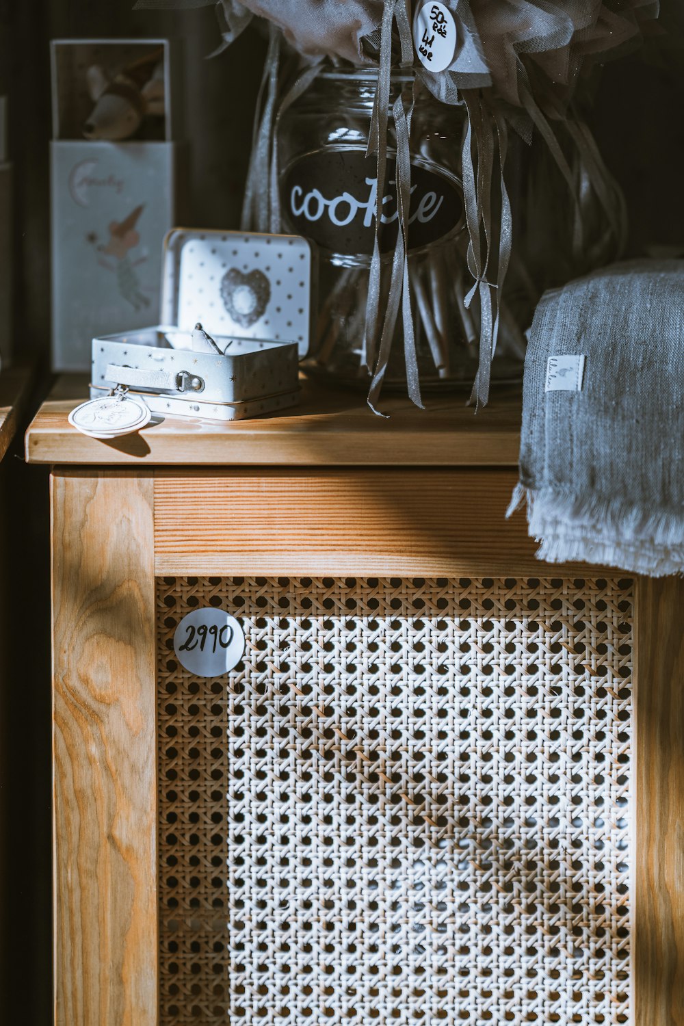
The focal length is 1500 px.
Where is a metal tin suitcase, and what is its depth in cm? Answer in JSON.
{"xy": [230, 313], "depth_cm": 94.3}
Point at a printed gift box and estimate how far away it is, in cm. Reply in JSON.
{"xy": [109, 187], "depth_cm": 100.3}
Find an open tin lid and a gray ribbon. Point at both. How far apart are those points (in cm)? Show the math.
Open tin lid: at (238, 285), depth ~ 93.7 cm
Gray ribbon: at (262, 143), depth ~ 95.8 cm
Gap across the image ~ 9.5 cm
Depth gap = 95.8 - 93.7 = 2.1 cm
Distance = sqrt(gap across the image**2 + depth gap**2) = sqrt(9.5**2 + 2.1**2) = 9.7 cm
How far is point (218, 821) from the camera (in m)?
0.863
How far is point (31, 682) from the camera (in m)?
1.064
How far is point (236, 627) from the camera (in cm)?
84.9
